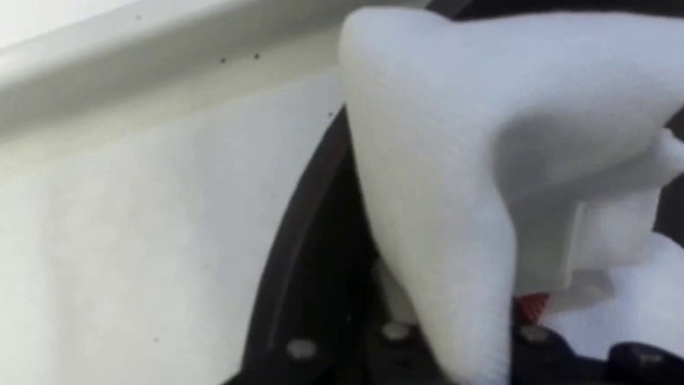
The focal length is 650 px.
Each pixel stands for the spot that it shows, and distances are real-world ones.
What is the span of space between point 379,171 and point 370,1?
0.349 feet

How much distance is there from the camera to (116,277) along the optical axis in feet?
0.698

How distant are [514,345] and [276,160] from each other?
0.112m

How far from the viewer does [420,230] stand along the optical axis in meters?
0.122

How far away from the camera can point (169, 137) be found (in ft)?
0.717

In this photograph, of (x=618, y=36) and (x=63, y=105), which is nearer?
(x=618, y=36)

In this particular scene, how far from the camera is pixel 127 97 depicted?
0.219 metres

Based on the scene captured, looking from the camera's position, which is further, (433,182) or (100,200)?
(100,200)

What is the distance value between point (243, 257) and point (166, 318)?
1.29 inches

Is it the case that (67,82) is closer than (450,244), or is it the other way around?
(450,244)

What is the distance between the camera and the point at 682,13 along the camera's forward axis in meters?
0.206

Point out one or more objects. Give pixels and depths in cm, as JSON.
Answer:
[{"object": "towel", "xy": [427, 155], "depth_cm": 11.8}]

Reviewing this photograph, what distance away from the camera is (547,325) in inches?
6.51

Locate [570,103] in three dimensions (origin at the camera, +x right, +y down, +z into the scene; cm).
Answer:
(4.1, -1.6, 12.1)

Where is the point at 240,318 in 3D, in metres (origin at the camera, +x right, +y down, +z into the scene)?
(-0.033, 0.042, 0.210)

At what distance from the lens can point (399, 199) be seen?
0.125m

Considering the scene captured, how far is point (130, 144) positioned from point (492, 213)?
141 millimetres

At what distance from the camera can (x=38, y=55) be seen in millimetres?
195
